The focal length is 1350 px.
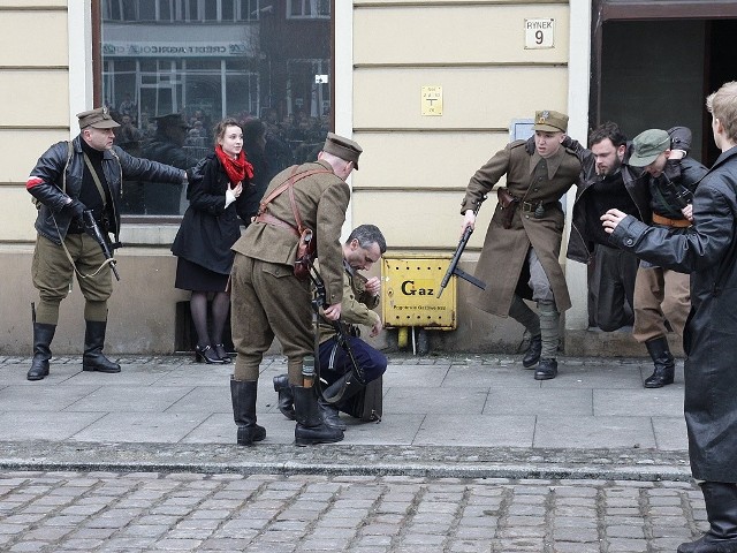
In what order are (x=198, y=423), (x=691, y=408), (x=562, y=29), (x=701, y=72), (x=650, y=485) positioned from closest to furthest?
(x=691, y=408) → (x=650, y=485) → (x=198, y=423) → (x=562, y=29) → (x=701, y=72)

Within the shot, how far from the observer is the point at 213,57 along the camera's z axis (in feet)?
33.9

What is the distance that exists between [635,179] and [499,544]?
11.7 ft

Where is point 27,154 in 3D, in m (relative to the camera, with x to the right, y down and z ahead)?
(-2.57, -0.92, 10.16)

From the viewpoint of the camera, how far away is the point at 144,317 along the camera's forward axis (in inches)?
400

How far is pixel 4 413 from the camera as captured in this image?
26.5ft

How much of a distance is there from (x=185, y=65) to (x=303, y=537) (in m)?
5.65

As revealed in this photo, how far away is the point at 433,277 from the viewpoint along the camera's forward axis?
382 inches

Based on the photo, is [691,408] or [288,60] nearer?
[691,408]

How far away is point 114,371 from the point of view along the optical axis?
31.0ft

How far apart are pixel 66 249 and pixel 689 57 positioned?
6.18 m

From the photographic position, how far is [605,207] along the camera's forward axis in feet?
28.7

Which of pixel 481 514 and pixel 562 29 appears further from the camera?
pixel 562 29

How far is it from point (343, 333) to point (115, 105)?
3993 millimetres

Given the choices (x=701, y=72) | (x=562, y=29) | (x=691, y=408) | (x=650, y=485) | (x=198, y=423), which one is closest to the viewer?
(x=691, y=408)

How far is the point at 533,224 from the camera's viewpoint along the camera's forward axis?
9.02 m

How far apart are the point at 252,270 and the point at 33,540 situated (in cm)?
198

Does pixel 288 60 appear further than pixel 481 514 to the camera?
Yes

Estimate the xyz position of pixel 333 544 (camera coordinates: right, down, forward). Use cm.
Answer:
(-14, 107, 541)

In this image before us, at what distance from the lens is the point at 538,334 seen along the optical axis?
30.4 feet

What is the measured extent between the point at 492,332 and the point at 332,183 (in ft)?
10.8

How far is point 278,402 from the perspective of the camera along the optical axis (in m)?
8.07

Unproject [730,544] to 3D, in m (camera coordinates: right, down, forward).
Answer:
(1.34, 0.99, 4.98)
